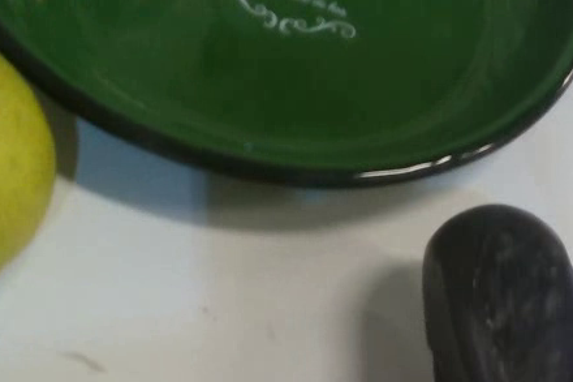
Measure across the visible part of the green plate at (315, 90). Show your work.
Real span ≈ 15.8 cm
Edge pixels: (47, 90), (561, 90)
Span in the image = 561 - 47 = 514 px
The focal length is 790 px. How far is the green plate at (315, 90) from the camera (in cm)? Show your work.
Depth = focal length · real span / span in the image = 790 · 15.8 / 514 = 24.3 cm
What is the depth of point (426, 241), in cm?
26.2
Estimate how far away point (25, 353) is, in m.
0.21
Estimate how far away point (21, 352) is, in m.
0.21
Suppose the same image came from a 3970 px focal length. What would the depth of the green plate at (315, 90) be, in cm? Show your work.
Depth = focal length · real span / span in the image = 3970 · 15.8 / 514 = 122.0 cm
